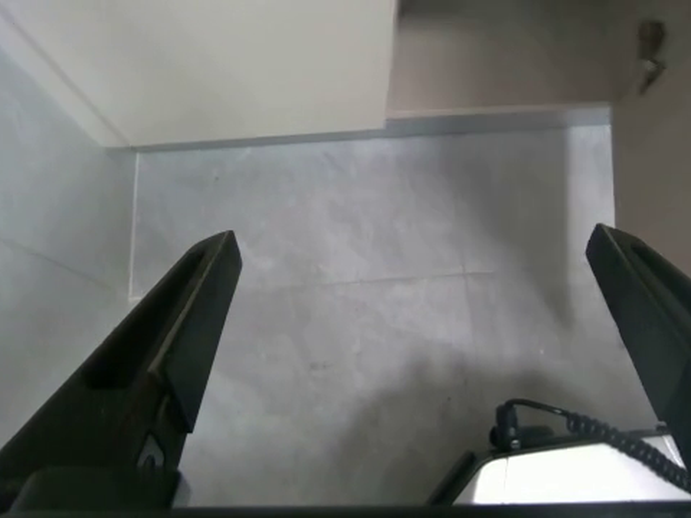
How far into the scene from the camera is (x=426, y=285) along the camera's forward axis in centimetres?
75.1

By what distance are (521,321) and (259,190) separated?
0.476m

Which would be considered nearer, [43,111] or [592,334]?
[43,111]

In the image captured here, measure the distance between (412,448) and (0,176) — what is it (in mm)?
604

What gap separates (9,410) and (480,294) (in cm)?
61.6

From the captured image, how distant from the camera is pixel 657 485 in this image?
45.0 centimetres

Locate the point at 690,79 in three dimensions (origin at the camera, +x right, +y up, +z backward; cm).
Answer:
(42.2, 22.0, -54.6)

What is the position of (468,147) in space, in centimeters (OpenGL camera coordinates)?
(22.0, 19.9, -83.3)

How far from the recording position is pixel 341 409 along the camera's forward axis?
2.296 feet

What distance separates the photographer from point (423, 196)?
2.625ft

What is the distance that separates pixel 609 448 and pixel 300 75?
0.551m

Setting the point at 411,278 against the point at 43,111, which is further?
the point at 411,278

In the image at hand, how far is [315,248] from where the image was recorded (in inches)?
30.23

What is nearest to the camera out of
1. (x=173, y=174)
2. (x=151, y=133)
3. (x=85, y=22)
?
(x=85, y=22)

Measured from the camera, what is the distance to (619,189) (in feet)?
2.225

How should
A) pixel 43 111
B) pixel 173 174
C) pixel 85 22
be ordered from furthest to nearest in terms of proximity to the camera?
pixel 173 174
pixel 43 111
pixel 85 22

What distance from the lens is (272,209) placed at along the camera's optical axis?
786 mm

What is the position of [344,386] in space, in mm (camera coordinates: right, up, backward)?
(-1, -191, -708)

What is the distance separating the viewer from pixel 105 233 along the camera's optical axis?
2.309 ft

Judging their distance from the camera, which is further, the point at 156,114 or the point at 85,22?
the point at 156,114

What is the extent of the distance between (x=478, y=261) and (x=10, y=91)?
2.116 feet

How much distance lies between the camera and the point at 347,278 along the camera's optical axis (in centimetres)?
75.4

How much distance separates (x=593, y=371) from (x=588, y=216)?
10.38 inches
